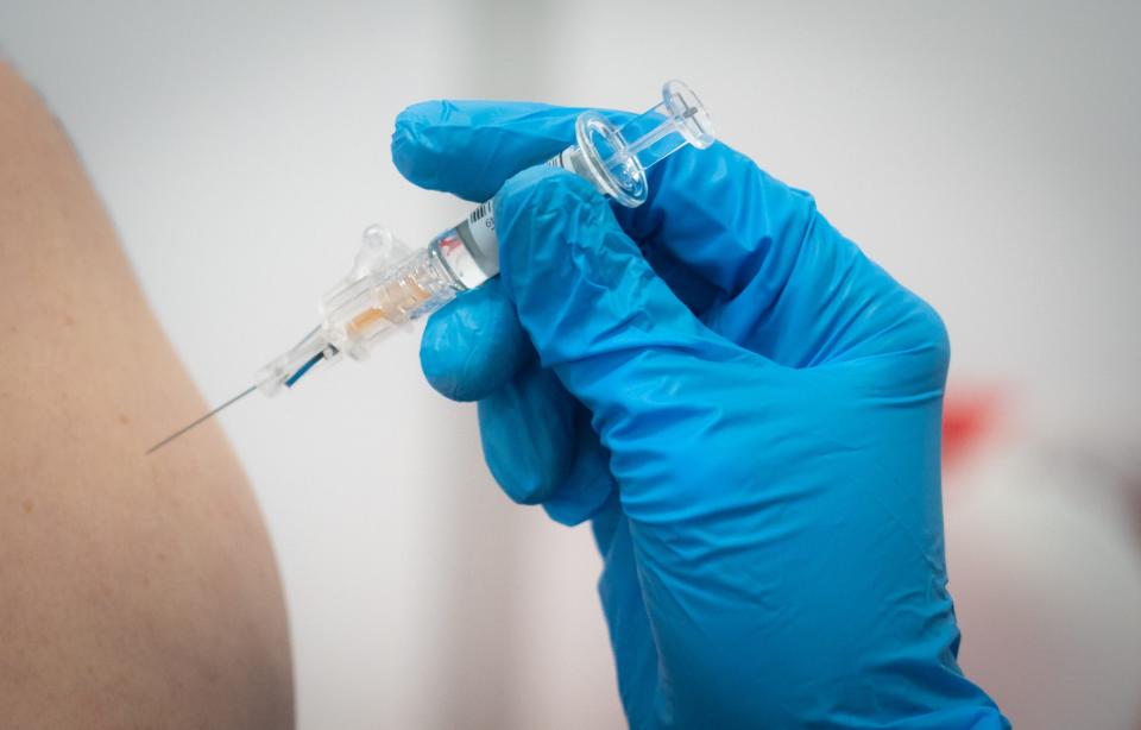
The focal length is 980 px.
[request] Checking: how far is the syringe needle from my camera right now? Answer in a sentence.
[reply] Its depth is about 188 millimeters.
[request] Checking: how far is the syringe from my camera right now? Answer in a sentence.
[reply] Its depth is about 178 millimeters.
[request] Checking: how far is pixel 823,348 from my camera right now? Answer in a sentence.
[reply] Its depth is about 190 millimeters.
[request] Checking: how far is pixel 1029,202 from my camera right now? Answer in a sentence.
[reply] Its depth is about 234 millimeters.
[request] Checking: how far is pixel 870,463 from my camera right now? Answer in a sentence.
[reply] Its depth is about 171 millimeters.
